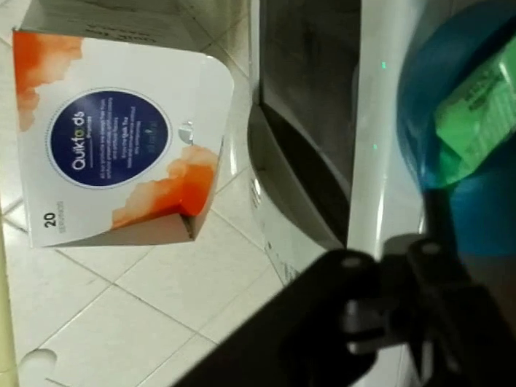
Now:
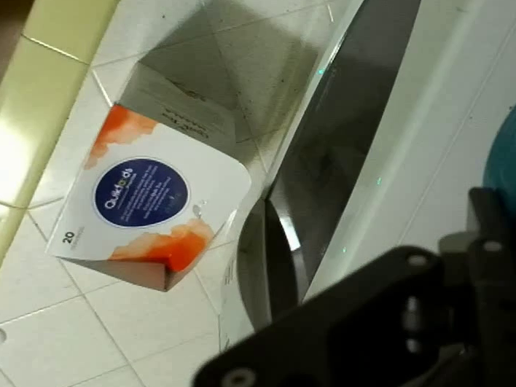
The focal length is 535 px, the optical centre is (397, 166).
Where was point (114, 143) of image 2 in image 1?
[42, 84]
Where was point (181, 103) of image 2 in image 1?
[107, 18]
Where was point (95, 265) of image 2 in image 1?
[99, 240]
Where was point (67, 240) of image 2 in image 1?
[49, 223]
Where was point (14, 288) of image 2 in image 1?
[36, 304]
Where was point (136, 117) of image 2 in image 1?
[52, 40]
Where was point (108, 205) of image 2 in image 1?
[76, 166]
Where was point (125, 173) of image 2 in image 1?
[77, 119]
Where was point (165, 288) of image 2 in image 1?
[191, 237]
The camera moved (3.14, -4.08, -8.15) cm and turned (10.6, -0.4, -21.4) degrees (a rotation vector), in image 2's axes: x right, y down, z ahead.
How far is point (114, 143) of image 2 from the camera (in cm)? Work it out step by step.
Match in image 1: (42, 84)
Lens distortion: small
With the camera's turn undone = (42, 84) rotated by (-10.6, 0.4, 21.4) degrees = (93, 63)
Disparity in y = 63 - 143 = -80 px
Pixels from centre = 63 - 166 = -103 px
Depth = (focal length * move down - pixels from centre * move ahead) / disparity = (535 * (-4.08) - (-103) * (-8.15)) / (-80) = (-2182.8 - 839.45) / (-80) = -3022.25 / (-80) = 37.8 cm
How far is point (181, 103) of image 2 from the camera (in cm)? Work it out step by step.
Match in image 1: (107, 18)
Lens distortion: small
With the camera's turn undone = (107, 18) rotated by (-10.6, 0.4, 21.4) degrees = (178, 30)
Disparity in y = 30 - 103 = -73 px
Pixels from centre = 30 - 166 = -136 px
Depth = (focal length * move down - pixels from centre * move ahead) / disparity = (535 * (-4.08) - (-136) * (-8.15)) / (-73) = (-2182.8 - 1108.4) / (-73) = -3291.2 / (-73) = 45.1 cm
